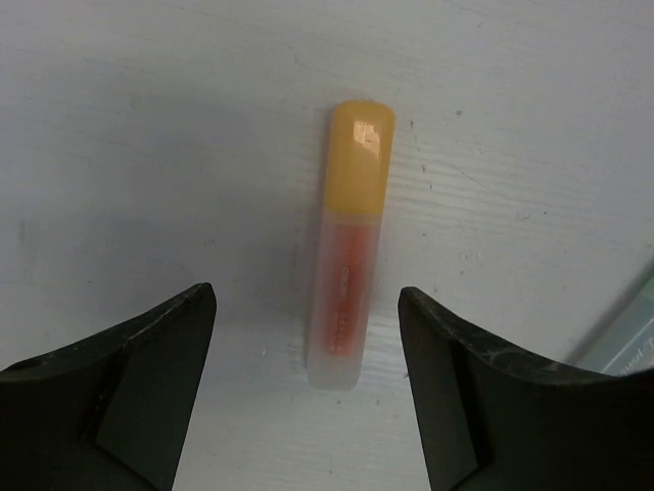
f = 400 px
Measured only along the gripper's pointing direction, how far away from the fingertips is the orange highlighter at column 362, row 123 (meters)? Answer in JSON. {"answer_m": 0.046}
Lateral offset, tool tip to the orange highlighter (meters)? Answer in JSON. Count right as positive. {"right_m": 0.021}
